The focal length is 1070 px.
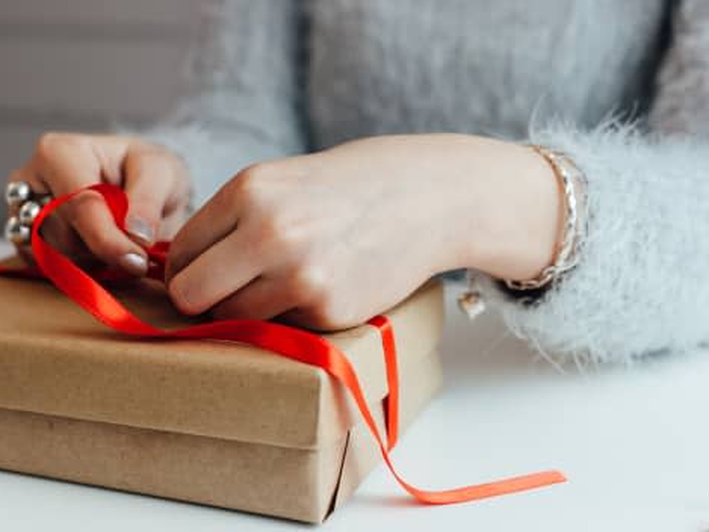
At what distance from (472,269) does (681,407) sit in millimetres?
125

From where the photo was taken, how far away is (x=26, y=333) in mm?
435

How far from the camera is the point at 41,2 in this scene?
10.5 ft

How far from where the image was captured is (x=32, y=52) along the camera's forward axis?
3.25m

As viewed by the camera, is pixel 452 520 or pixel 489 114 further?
pixel 489 114

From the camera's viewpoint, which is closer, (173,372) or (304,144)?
(173,372)

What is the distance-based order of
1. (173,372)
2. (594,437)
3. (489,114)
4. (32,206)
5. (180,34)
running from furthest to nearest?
(180,34), (489,114), (32,206), (594,437), (173,372)

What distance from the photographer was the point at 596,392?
0.56 metres

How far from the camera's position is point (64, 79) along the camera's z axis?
3241mm

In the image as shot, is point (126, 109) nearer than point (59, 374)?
No

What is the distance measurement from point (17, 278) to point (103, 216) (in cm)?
5

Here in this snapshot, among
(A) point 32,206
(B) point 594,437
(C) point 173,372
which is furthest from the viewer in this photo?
(A) point 32,206

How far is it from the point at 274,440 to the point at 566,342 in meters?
0.22

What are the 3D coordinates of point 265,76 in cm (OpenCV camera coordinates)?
(-8, -16, 91)

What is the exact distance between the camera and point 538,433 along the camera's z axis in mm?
504

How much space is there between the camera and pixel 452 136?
1.68 ft

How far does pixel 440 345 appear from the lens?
24.6 inches

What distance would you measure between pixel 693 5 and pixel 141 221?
419 mm

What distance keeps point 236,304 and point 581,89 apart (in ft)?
1.60

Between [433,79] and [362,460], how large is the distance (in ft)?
1.61

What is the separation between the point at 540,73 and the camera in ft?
2.77

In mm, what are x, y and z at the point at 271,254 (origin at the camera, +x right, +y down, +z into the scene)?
(-34, -5, 437)

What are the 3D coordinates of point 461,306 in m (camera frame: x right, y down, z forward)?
(0.06, 0.02, 0.57)
